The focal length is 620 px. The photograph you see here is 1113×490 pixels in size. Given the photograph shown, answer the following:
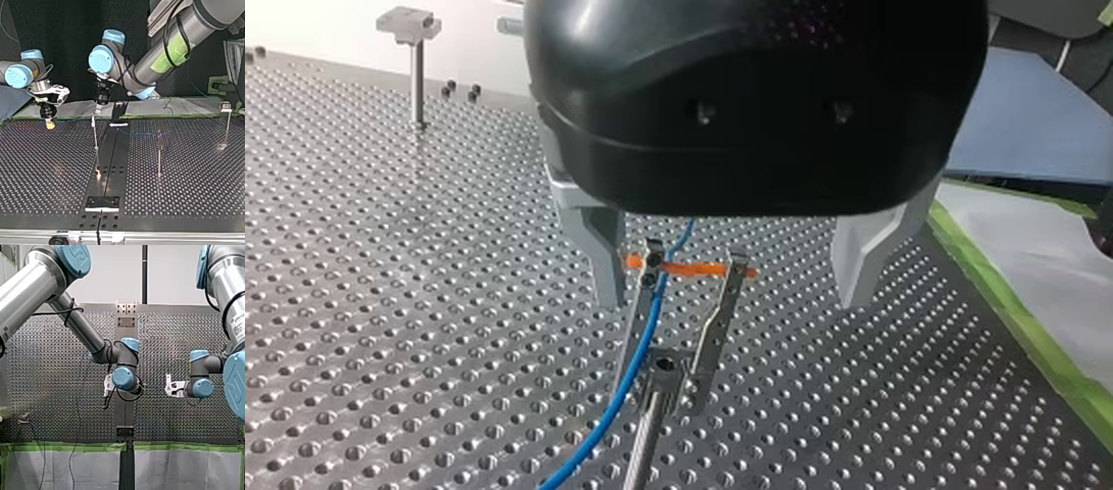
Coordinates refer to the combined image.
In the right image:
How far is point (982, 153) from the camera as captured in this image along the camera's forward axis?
3.115 ft

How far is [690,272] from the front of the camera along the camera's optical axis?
184mm

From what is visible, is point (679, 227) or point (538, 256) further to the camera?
point (679, 227)

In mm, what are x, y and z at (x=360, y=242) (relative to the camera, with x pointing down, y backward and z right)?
(-16, -438, -228)

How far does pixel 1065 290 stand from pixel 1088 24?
93.2 cm

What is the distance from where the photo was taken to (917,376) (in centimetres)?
44.2

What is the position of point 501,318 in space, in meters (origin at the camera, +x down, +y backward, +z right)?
(0.034, -0.400, -0.118)

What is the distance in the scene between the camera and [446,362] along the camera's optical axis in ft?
1.164

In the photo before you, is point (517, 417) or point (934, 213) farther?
point (934, 213)

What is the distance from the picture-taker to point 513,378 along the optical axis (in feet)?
1.171

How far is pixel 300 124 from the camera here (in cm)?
57.6

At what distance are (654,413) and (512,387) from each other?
16.5 cm

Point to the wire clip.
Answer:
(710, 333)

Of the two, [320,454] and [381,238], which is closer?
[320,454]

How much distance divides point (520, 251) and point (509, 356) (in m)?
0.117

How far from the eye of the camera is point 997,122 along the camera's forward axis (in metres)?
1.035

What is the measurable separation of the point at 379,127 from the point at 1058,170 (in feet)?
2.994

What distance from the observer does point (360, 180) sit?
512 millimetres
